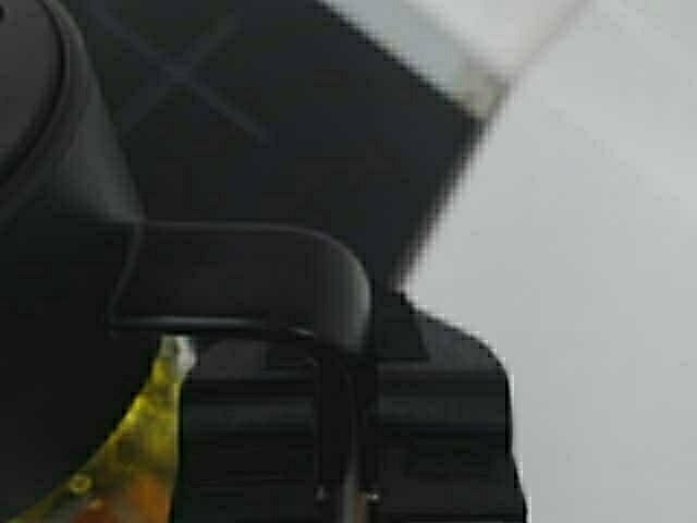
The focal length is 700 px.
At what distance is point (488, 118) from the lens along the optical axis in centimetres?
50.9

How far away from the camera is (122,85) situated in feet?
1.167

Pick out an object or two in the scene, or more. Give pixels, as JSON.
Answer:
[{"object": "black lid", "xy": [49, 196]}]
